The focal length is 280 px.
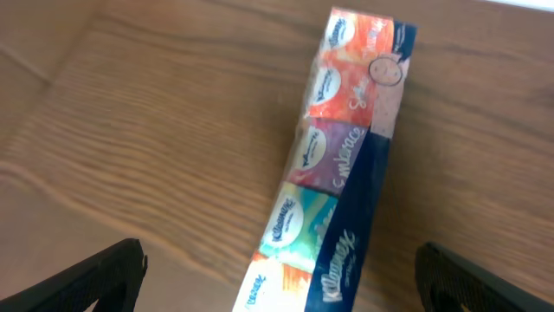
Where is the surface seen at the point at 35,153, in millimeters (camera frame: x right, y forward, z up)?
(-268, 304, 2)

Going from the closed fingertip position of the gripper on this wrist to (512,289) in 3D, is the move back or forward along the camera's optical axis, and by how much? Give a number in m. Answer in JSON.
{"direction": "back", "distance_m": 0.033}

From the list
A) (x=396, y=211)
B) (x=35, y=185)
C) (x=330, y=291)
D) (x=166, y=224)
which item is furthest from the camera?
(x=35, y=185)

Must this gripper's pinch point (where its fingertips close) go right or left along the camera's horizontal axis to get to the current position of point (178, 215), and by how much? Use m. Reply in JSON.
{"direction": "left", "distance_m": 0.094}

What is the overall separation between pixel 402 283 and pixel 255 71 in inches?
9.56

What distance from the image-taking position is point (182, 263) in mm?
250

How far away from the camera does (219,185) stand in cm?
26.8

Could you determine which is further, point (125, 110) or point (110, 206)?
point (125, 110)

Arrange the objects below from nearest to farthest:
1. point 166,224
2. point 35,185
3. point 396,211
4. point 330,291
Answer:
point 330,291
point 396,211
point 166,224
point 35,185

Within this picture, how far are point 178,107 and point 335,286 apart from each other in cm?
23.1

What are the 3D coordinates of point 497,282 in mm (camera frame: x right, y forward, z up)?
(51, 65, -30)

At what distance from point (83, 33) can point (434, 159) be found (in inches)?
16.88

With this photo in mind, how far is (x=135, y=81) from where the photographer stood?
0.32 meters

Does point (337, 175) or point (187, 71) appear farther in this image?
point (187, 71)

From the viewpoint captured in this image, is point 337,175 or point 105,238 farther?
point 105,238

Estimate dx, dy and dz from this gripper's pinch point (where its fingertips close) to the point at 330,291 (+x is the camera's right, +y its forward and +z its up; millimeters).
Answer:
(33, 82, -52)

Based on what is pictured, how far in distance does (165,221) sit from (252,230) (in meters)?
0.08

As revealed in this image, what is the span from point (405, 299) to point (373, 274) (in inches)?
1.16

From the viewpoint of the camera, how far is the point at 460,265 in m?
0.07

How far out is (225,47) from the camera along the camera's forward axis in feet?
1.04

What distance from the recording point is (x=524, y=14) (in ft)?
0.93

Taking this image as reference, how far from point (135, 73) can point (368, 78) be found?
259 millimetres

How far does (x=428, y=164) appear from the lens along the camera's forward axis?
9.83 inches

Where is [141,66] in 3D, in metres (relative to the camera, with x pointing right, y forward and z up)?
(-0.160, 0.324, 0.104)

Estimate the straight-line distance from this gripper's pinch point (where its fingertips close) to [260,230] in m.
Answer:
0.16

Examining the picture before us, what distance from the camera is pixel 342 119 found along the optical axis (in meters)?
0.21

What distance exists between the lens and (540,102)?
10.01 inches
